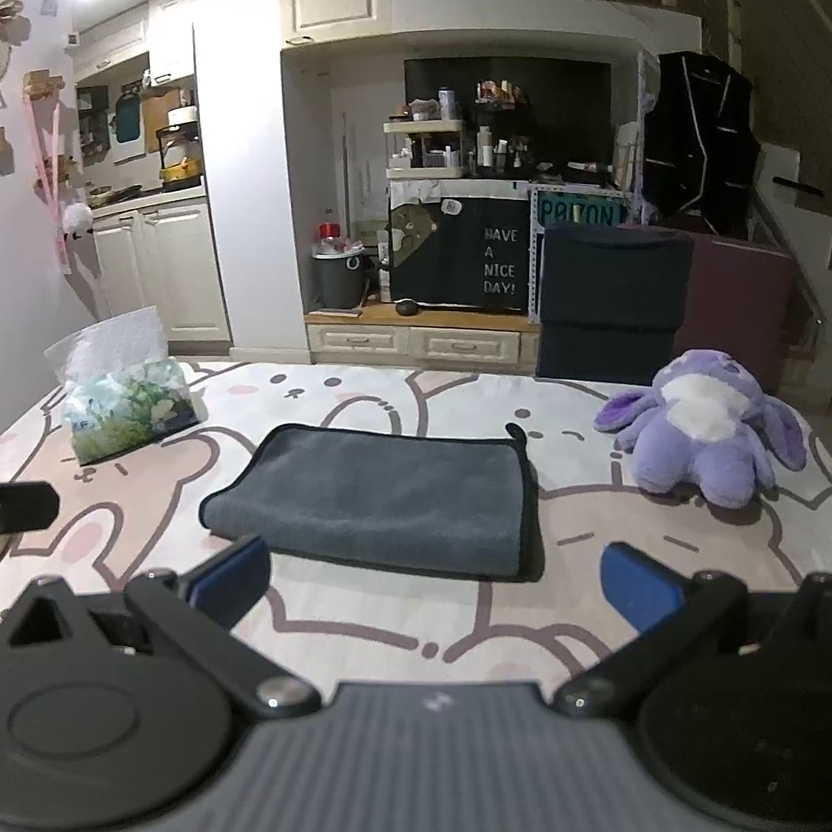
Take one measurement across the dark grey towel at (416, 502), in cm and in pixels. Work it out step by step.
True span: about 31.3 cm
Endpoints: (202, 502), (535, 502)
Apparent span = 535 - 202 = 333 px
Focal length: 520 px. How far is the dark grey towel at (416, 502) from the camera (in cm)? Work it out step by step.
Distance from the camera = focal length * true span / apparent span = 520 * 31.3 / 333 = 48.9 cm
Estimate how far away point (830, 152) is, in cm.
144.9
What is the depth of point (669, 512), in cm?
46.4
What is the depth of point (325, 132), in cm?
218.2
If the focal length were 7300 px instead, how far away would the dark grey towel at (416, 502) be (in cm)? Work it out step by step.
Distance from the camera = focal length * true span / apparent span = 7300 * 31.3 / 333 = 686.2 cm
